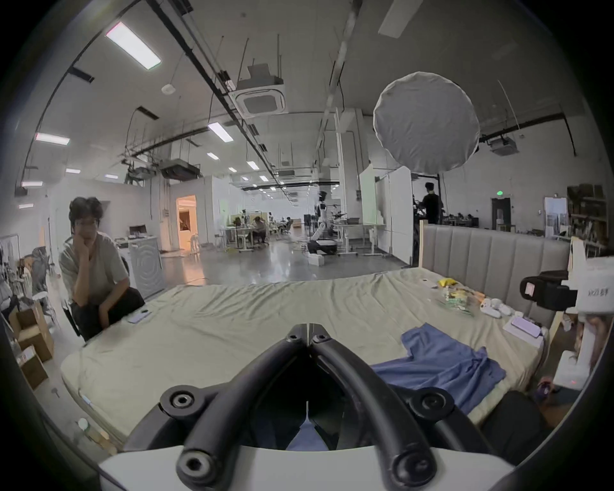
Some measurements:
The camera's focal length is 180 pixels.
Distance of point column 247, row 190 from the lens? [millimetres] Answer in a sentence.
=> The distance from the camera to point column 247, row 190 is 7476 millimetres.
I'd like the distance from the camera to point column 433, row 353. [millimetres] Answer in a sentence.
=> Looking through the camera, point column 433, row 353 is about 420 millimetres away.
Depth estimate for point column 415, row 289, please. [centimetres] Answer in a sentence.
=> The depth of point column 415, row 289 is 91.1 centimetres.
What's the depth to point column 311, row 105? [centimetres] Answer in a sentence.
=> Relative to the camera, point column 311, row 105 sits at a depth of 527.6 centimetres.
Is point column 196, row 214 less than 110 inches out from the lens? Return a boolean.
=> False
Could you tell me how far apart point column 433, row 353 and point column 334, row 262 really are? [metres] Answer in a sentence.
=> Point column 433, row 353 and point column 334, row 262 are 3.188 metres apart.
